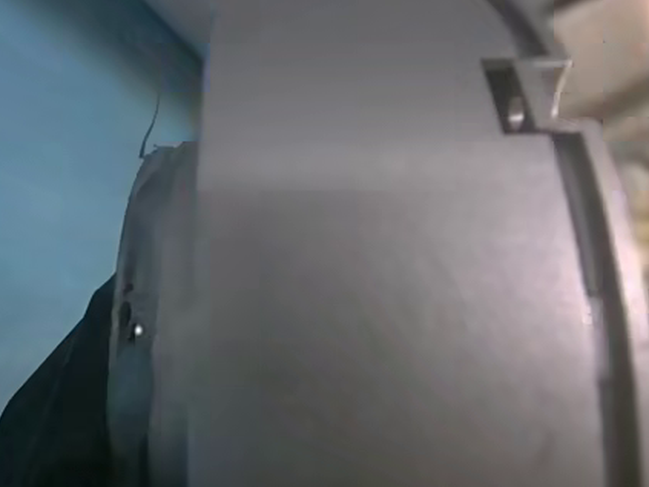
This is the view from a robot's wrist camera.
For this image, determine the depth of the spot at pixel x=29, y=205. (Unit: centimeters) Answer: 22.5 centimeters, roughly.
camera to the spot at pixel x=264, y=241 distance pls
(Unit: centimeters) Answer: Maybe 5.8 centimeters.
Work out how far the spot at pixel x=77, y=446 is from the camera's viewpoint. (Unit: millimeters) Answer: 61 millimeters or so.
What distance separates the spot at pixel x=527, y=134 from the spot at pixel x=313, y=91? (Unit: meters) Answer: It's about 0.022 meters.
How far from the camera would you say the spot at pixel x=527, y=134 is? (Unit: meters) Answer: 0.064 meters.
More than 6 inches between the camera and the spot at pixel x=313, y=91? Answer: No.
